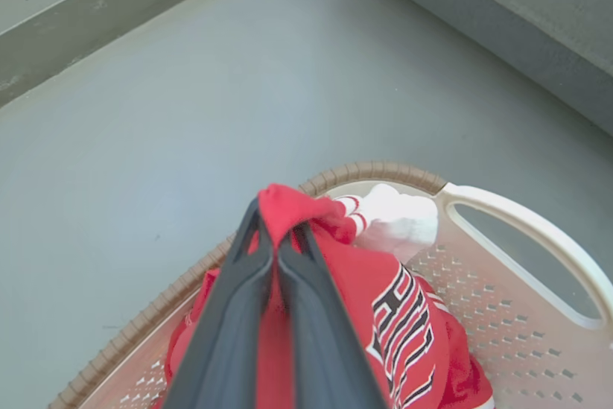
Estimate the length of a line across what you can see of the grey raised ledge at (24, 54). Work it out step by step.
Real span: about 6.7 cm
Edge pixels: (9, 29), (42, 83)
Span in the image = sqrt((42 - 9)^2 + (83 - 29)^2) = 63 px
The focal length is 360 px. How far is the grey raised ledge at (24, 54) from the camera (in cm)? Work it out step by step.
Distance from the camera = focal length * real span / span in the image = 360 * 6.7 / 63 = 38.3 cm
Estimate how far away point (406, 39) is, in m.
0.447
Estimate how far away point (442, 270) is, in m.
0.244
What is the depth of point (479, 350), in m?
0.262
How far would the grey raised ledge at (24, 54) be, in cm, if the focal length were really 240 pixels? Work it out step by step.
Distance from the camera = focal length * real span / span in the image = 240 * 6.7 / 63 = 25.5 cm
